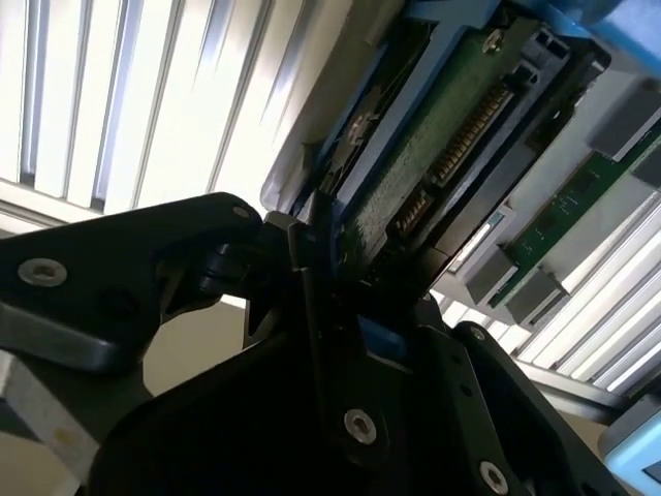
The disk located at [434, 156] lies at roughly 105 mm from the camera.
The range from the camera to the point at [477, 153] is 98 mm.
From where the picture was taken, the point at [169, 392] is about 67 mm away.
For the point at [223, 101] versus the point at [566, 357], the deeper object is the point at [566, 357].
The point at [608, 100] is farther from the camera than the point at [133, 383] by 143 mm.
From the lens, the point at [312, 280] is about 100 mm away.
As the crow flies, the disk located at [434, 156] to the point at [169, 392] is 80 mm.
